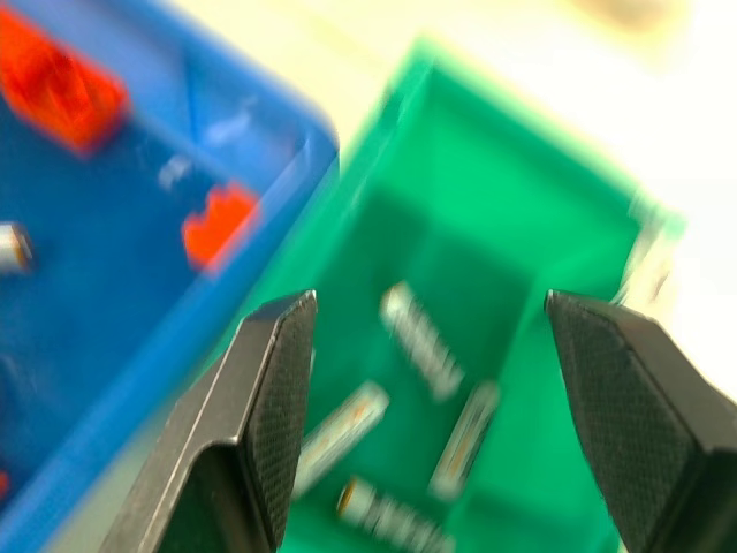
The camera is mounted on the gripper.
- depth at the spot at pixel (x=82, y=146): 181 mm
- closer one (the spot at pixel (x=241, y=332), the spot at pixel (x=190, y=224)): The spot at pixel (x=241, y=332)
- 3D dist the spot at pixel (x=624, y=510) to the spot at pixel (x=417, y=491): 135 mm
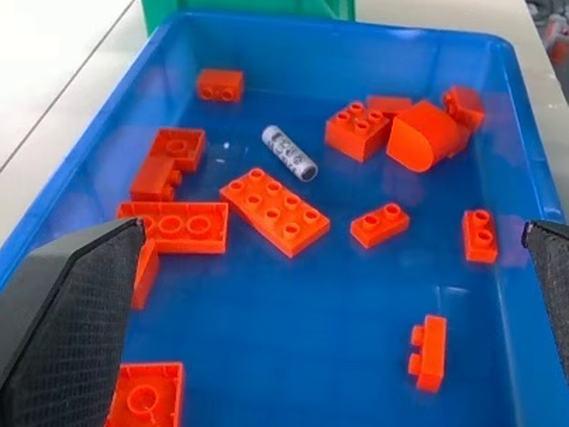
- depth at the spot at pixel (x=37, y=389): 62 mm
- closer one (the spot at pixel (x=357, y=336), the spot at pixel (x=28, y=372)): The spot at pixel (x=28, y=372)
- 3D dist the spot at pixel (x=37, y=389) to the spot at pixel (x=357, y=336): 209 mm
